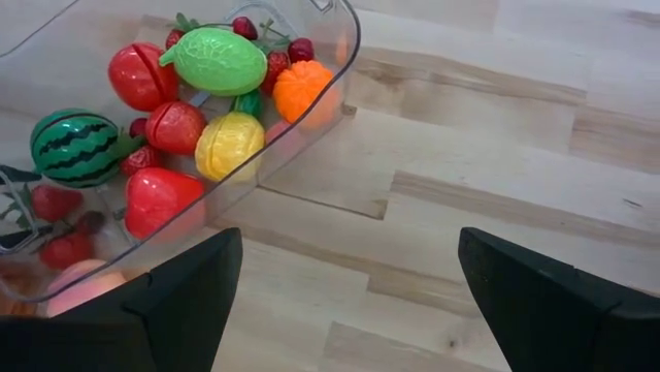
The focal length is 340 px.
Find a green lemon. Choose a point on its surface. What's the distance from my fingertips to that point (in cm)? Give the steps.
Where the fingertips would meet: pixel (361, 242), depth ≈ 10.9 cm
Green lemon: pixel (218, 60), depth ≈ 23.9 cm
Ahead = object depth - fingertip depth = 23.9 - 10.9 = 13.0 cm
Right of the fingertips ≈ -9.0 cm
Down from the fingertips ≈ -10.7 cm
Total distance = √(ahead² + right² + down²) = √(13.0² + (-9.0)² + (-10.7)²) = 19.1 cm
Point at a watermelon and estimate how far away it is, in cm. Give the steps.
Location: (75, 147)
Edges: (70, 185), (97, 113)
Size in pixels = √((97 - 70)² + (185 - 113)²) = 77 px
True size ≈ 5.9 cm
Distance from the camera = focal length × true size / size in pixels = 340 × 5.9 / 77 = 26.1 cm
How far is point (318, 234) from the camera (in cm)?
27.9
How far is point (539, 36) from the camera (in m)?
0.279
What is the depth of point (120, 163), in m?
0.271
